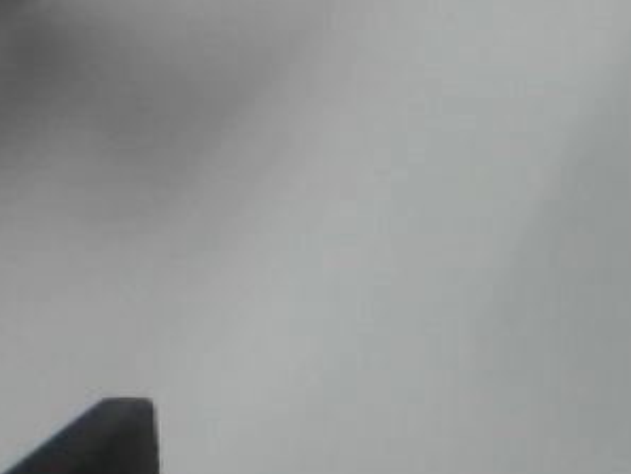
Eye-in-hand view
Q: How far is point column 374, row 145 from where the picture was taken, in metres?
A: approx. 0.583 metres
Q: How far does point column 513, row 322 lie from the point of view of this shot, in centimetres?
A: approx. 48.2 centimetres
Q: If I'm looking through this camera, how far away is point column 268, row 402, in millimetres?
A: approx. 478 millimetres
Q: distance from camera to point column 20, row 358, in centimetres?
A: approx. 52.6 centimetres
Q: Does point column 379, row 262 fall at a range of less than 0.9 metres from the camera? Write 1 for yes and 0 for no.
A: 1
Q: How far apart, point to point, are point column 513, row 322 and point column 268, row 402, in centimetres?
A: approx. 11.5 centimetres
